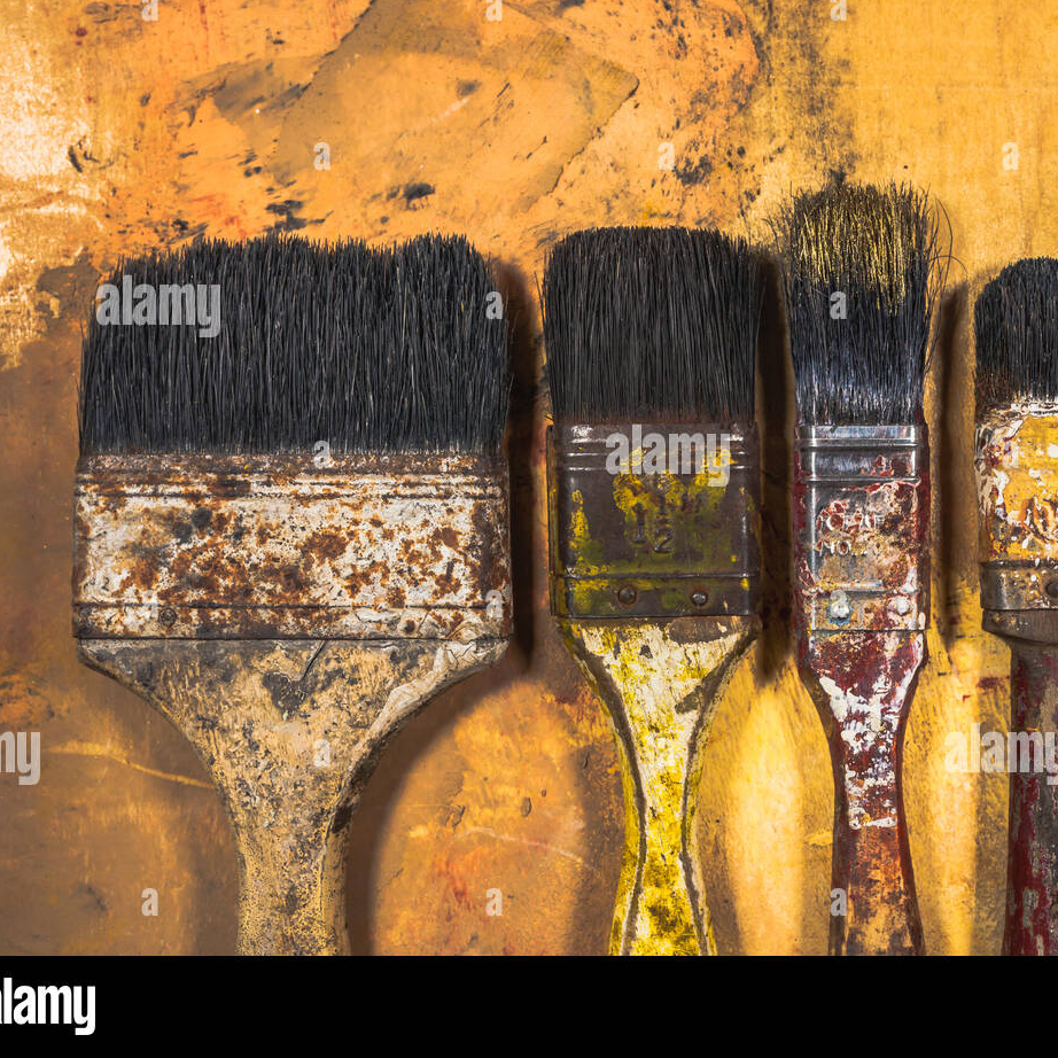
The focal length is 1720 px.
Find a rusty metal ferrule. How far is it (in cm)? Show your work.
Location: (290, 546)
Edges: (72, 546), (505, 546)
Apparent span = 505 - 72 = 433 px
True span ≈ 10.0 cm
Distance = focal length × true span / apparent span = 1720 × 10.0 / 433 = 39.7 cm
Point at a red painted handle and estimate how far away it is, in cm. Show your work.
Location: (868, 788)
Edges: (862, 632), (874, 953)
Apparent span = √((874 - 862)² + (953 - 632)²) = 321 px
True span ≈ 7.3 cm
Distance = focal length × true span / apparent span = 1720 × 7.3 / 321 = 39.1 cm
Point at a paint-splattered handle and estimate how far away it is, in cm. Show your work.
Location: (288, 753)
Edges: (281, 642), (303, 953)
Apparent span = √((303 - 281)² + (953 - 642)²) = 312 px
True span ≈ 7.2 cm
Distance = focal length × true span / apparent span = 1720 × 7.2 / 312 = 39.7 cm
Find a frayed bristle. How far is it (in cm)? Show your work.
Location: (300, 352)
Edges: (85, 364), (505, 341)
Apparent span = √((505 - 85)² + (364 - 341)²) = 421 px
True span ≈ 9.8 cm
Distance = focal length × true span / apparent span = 1720 × 9.8 / 421 = 40.0 cm
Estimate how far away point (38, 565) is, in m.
0.429
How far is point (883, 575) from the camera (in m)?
0.393
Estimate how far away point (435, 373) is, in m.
0.400
